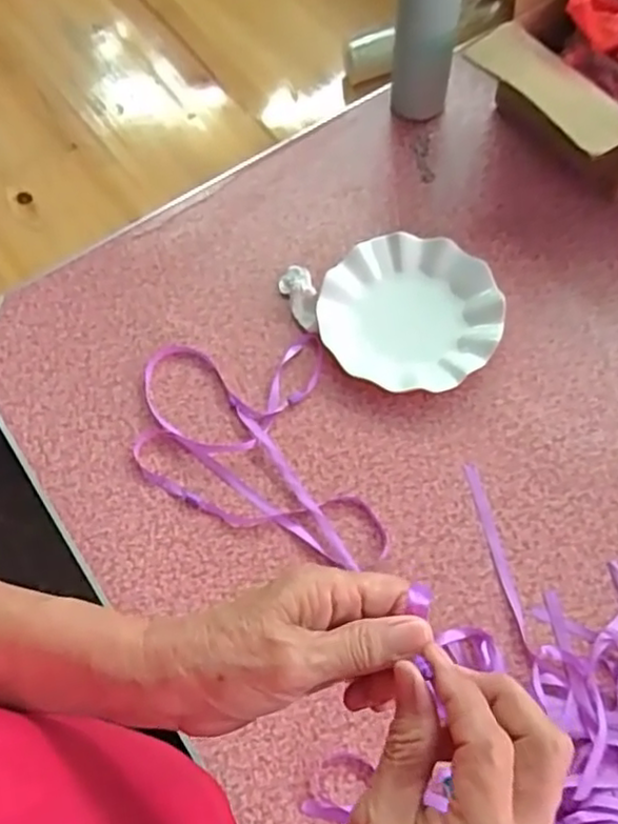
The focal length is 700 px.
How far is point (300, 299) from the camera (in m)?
0.726
